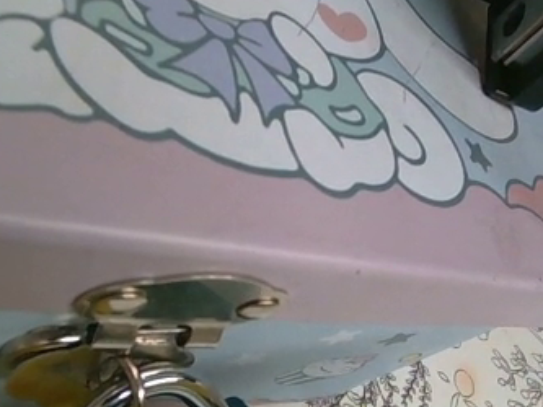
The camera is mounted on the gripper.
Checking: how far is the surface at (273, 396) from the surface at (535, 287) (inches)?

About 2.6 in

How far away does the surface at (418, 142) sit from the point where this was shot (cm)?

About 8.4 cm

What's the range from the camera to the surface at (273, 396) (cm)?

About 13.4 cm

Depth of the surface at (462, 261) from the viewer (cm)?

About 7.6 cm

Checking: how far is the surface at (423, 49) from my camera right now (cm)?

About 9.8 cm

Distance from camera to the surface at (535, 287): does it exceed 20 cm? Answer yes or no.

No

